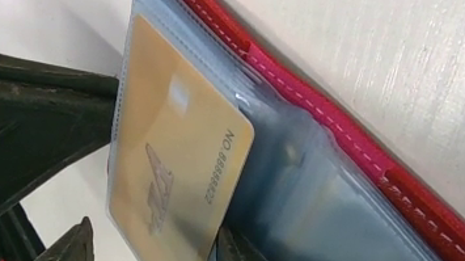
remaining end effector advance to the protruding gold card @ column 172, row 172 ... 0.6 in.
